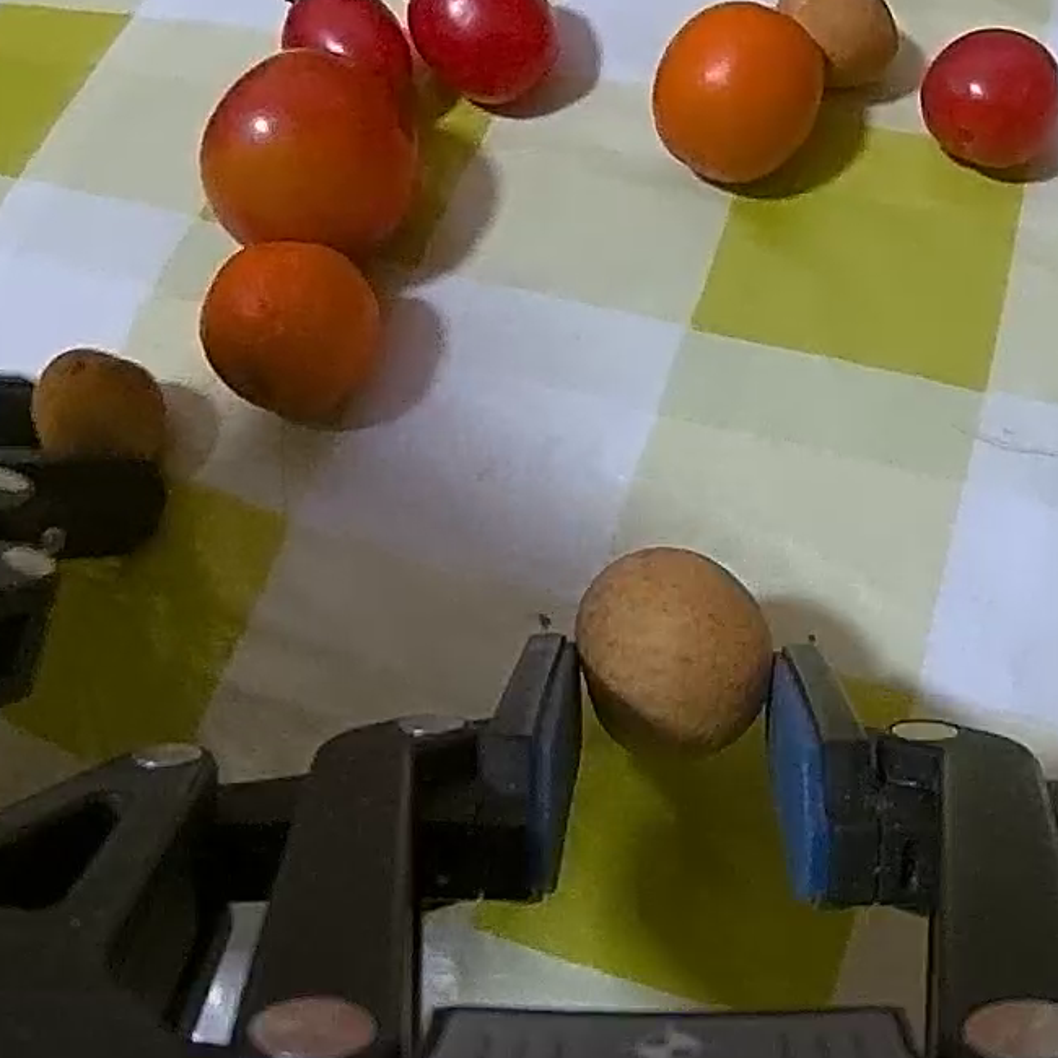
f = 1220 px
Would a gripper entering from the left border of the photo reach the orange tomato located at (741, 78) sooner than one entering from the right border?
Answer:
no
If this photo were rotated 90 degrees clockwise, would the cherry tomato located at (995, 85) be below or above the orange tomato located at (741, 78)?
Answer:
below
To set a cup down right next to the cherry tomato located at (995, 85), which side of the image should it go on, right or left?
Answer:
right
